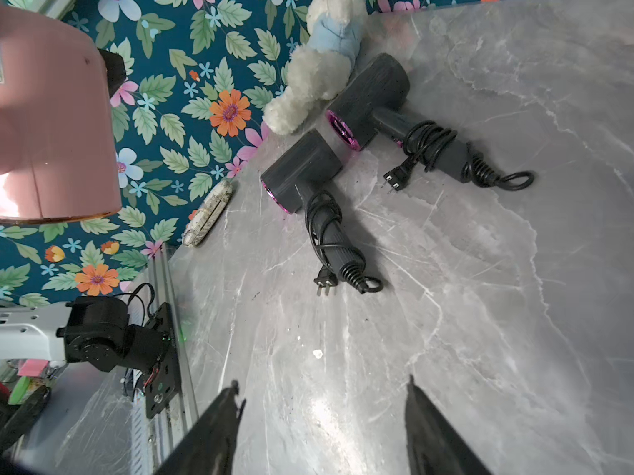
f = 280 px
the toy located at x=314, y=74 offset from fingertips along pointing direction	426 millimeters.
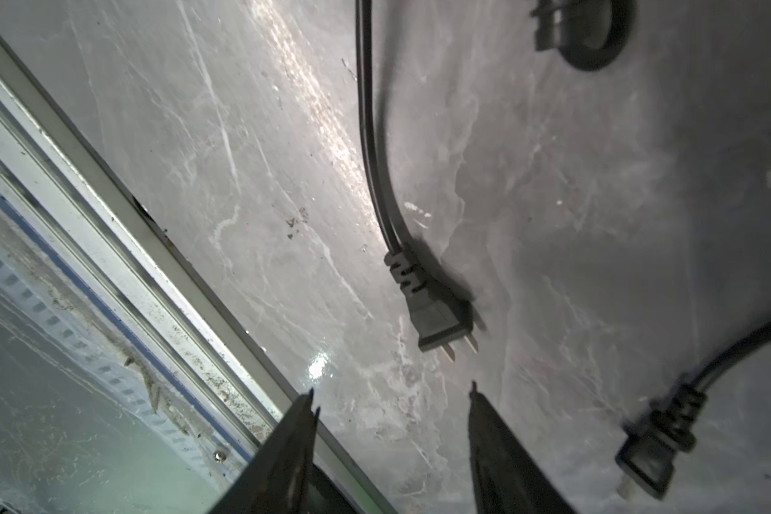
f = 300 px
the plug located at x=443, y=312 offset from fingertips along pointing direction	40 millimeters.
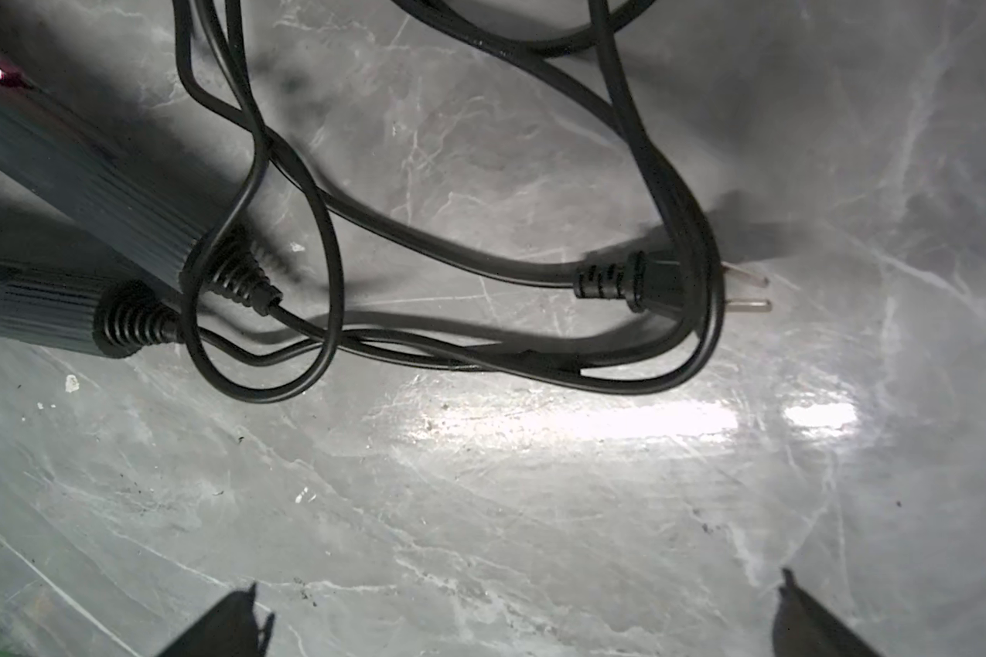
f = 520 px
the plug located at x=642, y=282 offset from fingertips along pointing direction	91 millimeters.
